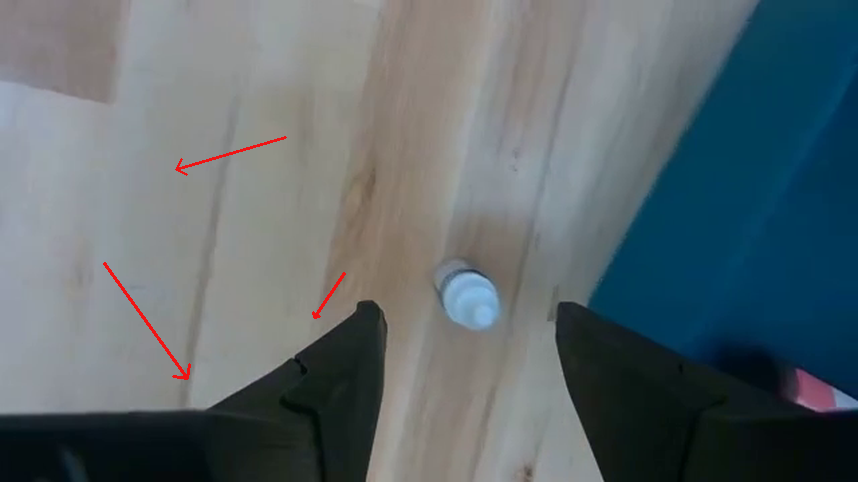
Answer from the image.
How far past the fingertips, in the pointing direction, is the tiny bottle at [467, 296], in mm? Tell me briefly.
Approximately 25 mm.
